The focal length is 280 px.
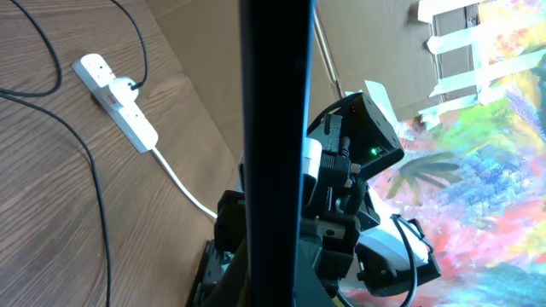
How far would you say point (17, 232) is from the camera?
0.337 m

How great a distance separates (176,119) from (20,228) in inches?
17.84

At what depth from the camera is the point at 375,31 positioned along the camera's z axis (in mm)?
810

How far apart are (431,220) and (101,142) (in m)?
1.230

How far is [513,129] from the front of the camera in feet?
3.085

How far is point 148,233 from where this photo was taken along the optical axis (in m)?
0.533

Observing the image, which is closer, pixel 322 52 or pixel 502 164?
pixel 322 52

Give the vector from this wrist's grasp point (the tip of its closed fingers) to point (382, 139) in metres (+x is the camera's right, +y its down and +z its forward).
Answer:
(0.089, -0.046, 0.129)

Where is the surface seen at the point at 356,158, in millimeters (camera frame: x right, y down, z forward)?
(70, 4, 236)

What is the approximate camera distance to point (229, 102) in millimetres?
933

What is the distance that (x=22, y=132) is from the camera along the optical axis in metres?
0.378

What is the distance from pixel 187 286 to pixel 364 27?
822mm

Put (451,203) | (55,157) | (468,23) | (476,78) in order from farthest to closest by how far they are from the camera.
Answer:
1. (451,203)
2. (476,78)
3. (468,23)
4. (55,157)

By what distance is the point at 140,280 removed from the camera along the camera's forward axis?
48.0 centimetres

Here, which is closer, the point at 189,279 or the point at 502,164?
the point at 189,279

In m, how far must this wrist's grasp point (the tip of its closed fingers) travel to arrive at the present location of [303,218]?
0.106

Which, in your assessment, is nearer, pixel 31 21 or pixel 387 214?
pixel 387 214

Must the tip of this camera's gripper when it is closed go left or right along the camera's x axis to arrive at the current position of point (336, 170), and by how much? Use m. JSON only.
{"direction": "right", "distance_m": 0.037}

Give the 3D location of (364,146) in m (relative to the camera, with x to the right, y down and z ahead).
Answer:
(0.075, -0.006, 0.229)

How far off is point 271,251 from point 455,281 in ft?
5.585

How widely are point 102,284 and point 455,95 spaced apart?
1.050 metres

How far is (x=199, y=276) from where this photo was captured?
615mm

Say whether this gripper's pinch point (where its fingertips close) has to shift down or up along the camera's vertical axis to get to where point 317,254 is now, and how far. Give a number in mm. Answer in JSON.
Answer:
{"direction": "down", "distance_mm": 31}

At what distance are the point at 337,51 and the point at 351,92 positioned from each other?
141mm

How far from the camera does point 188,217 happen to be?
664 millimetres

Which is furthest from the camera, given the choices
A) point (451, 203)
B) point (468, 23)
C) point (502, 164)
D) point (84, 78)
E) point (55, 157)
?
point (451, 203)

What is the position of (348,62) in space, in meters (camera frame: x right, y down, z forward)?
(0.232, -0.284, 0.859)
